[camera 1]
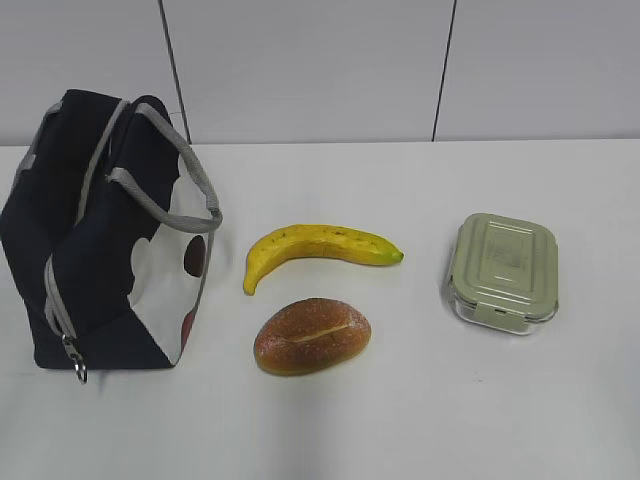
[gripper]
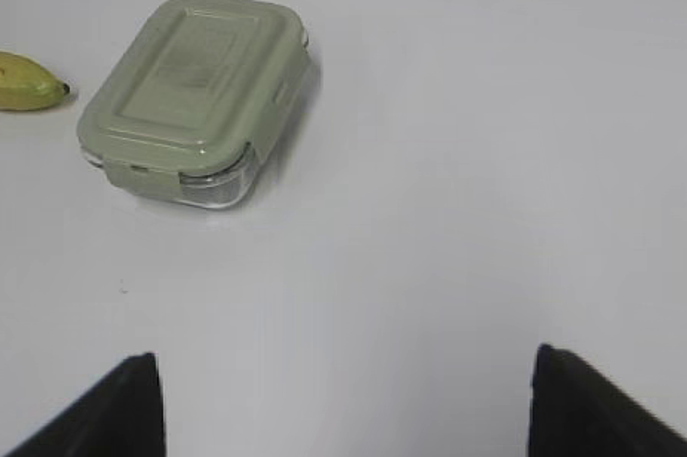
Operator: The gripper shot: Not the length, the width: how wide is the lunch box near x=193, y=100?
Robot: The lunch box near x=193, y=100 has a width of 10.9 centimeters.
